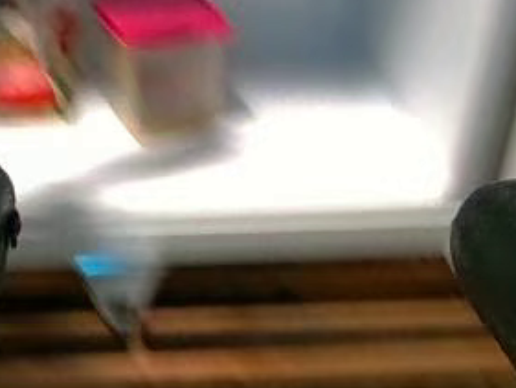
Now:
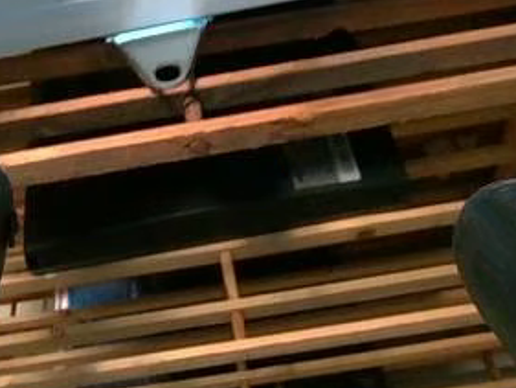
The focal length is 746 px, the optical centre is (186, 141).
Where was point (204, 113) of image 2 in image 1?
[150, 349]
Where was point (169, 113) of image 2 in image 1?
[119, 346]
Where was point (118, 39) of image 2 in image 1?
[84, 271]
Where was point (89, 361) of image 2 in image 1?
out of view
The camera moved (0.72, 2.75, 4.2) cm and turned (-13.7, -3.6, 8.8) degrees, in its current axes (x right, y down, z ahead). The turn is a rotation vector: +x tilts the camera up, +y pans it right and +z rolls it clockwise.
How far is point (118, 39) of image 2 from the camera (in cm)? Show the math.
Match in image 1: (84, 271)
Lens distortion: small
Without the rotation = (84, 271) rotated by (13.7, 3.6, -8.8) degrees = (140, 102)
Disparity in y = 102 - 39 = 63 px
Pixels from centre = 102 - 141 = -39 px
Depth = (focal length * move down - pixels from centre * move ahead) / disparity = (746 * 2.75 - (-39) * 4.2) / 63 = (2051.5 - (-163.8)) / 63 = 2215.3 / 63 = 35.2 cm
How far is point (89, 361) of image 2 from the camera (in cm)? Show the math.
Match in image 1: out of view, so can't triangulate
Depth ~ 46.9 cm
